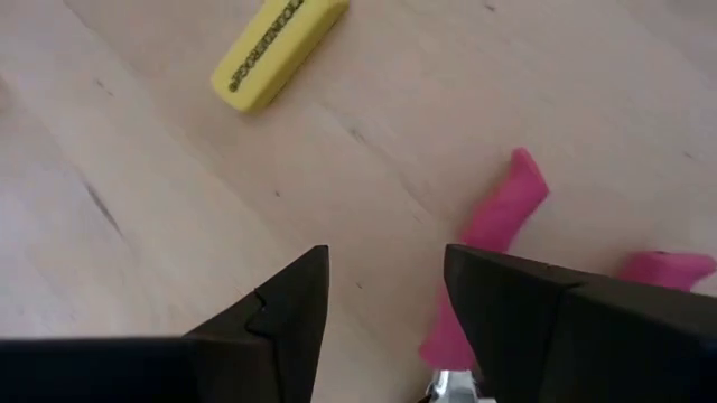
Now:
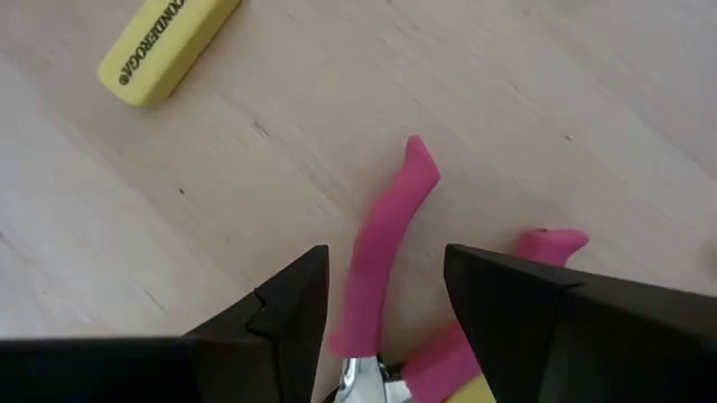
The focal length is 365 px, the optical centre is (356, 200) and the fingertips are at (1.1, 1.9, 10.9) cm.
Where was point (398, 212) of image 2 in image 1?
[500, 224]
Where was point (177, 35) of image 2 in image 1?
[283, 46]
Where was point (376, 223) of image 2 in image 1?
[474, 234]
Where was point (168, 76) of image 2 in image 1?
[272, 85]
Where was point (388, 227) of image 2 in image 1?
[488, 239]
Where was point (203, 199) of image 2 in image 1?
[296, 202]
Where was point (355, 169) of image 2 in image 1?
[453, 181]
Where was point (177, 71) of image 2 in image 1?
[281, 79]
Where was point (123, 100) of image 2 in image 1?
[231, 106]
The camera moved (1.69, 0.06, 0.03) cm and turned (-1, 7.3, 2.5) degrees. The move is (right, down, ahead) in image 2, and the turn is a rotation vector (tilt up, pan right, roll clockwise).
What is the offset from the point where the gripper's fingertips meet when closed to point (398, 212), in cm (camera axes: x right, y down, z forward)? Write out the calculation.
Match in image 1: (500, 224)
Lens distortion: small
With the camera's turn undone = (500, 224) rotated by (1, -7.3, -2.5) degrees = (449, 212)
Disparity in x = 449 - 398 = 51 px
Pixels from centre = 449 - 356 = 93 px
Depth = (focal length · move right - pixels from centre · move ahead) / disparity = (365 · 1.69 - 93 · 0.03) / 51 = (616.85 - 2.79) / 51 = 614.06 / 51 = 12.0 cm
Right of the camera = (x - centre x) · depth / focal length = (398 - 356) · 12.0 / 365 = 1.4 cm
Down from the camera = (y - centre y) · depth / focal length = (212 - 200) · 12.0 / 365 = 0.4 cm
From the fingertips = (right, down, depth) - fingertips = (1.4, 0.4, 12.0) - (1.1, 1.9, 10.9) = (0.3, -1.5, 1.1) cm
Between the fingers? no
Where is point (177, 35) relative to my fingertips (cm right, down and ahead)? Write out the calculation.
Match in image 1: (283, 46)
Lens distortion: small
With the camera's turn undone = (283, 46) rotated by (1, -7.3, -2.5) degrees = (225, 37)
Disparity in x = 225 - 177 = 48 px
Pixels from centre = 225 - 356 = -131 px
Depth = (focal length · move right - pixels from centre · move ahead) / disparity = (365 · 1.69 - (-131) · 0.03) / 48 = (616.85 - (-3.93)) / 48 = 620.78 / 48 = 12.9 cm
Right of the camera = (x - centre x) · depth / focal length = (177 - 356) · 12.9 / 365 = -6.3 cm
Down from the camera = (y - centre y) · depth / focal length = (35 - 200) · 12.9 / 365 = -5.8 cm
From the fingertips = (right, down, depth) - fingertips = (-6.3, -5.8, 12.9) - (1.1, 1.9, 10.9) = (-7.4, -7.7, 2.0) cm
Between the fingers? no
